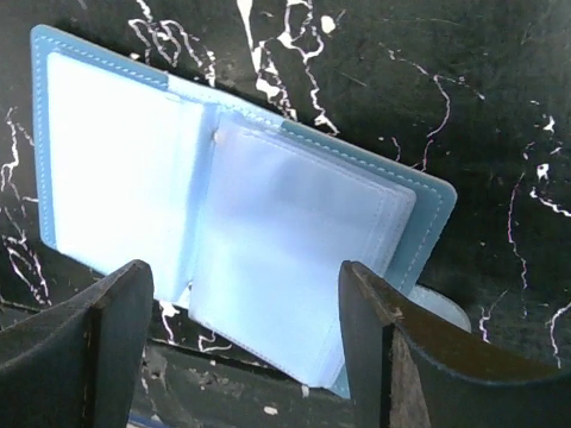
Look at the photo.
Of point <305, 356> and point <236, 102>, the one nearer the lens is point <236, 102>.
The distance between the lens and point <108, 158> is 7.5 inches.
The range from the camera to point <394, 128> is 6.1 inches.
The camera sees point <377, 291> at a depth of 4.5 inches.
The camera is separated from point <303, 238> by 6.9 inches.
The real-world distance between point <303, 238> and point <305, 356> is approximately 2.0 inches.
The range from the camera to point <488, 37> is 5.3 inches.
